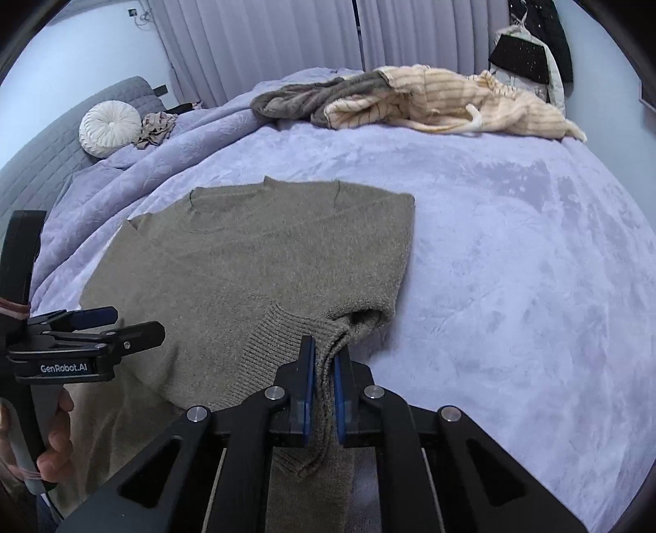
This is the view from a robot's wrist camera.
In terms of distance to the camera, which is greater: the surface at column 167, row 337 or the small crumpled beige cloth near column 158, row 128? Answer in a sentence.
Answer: Of the surface at column 167, row 337 and the small crumpled beige cloth near column 158, row 128, the one sitting further away is the small crumpled beige cloth near column 158, row 128.
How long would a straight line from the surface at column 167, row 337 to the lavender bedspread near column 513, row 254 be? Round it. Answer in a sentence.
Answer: The distance separating the surface at column 167, row 337 and the lavender bedspread near column 513, row 254 is roughly 13 inches.
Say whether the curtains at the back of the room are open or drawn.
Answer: The curtains are drawn almost fully closed.
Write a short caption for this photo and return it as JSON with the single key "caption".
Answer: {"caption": "A gripper reaches toward a knit garment laid out on a bed"}
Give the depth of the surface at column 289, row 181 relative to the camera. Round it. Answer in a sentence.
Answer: The camera is separated from the surface at column 289, row 181 by 12 inches.
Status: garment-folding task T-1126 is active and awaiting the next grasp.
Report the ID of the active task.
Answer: The active task is T-1126.
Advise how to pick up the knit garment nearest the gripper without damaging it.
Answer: Pinch a thick fold of the fabric gently and lift slowly so the knit doesn't stretch or snag.
